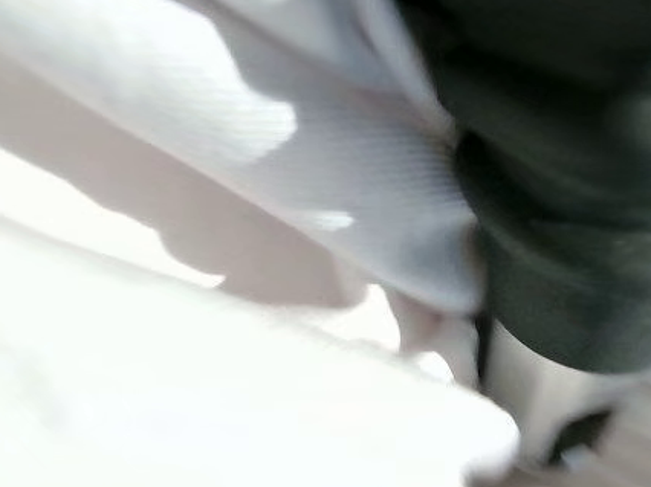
3D dist the point at <42, 2> to the point at <638, 316> (cm)	9.4
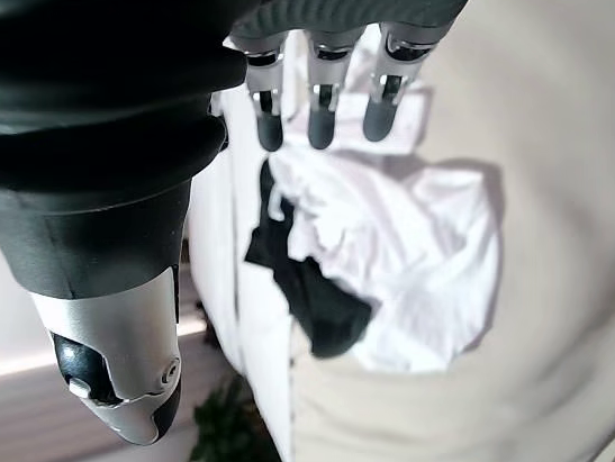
3D dist the point at <277, 222> to the point at <359, 410> (cm)	33.8
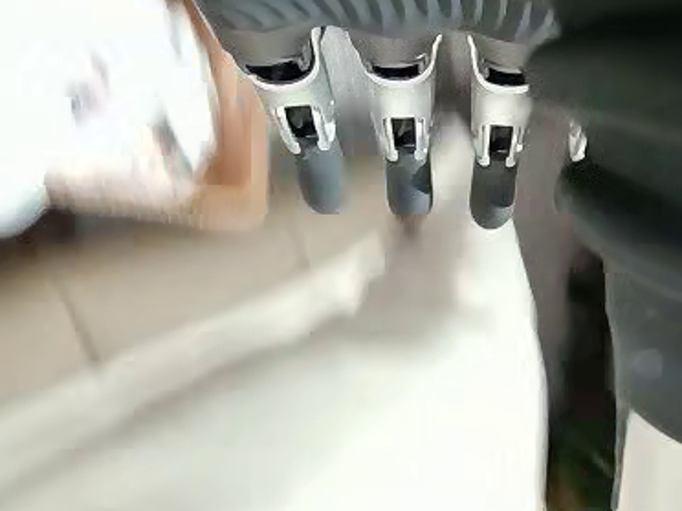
3D dist the point at <459, 321> to the point at <479, 70> (cm)	50.6
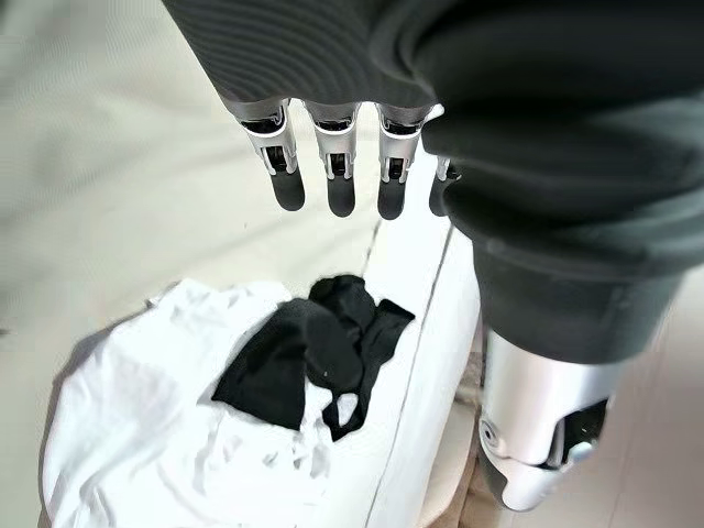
3D dist the point at <195, 508> to the point at <315, 47> (cm)	41.4
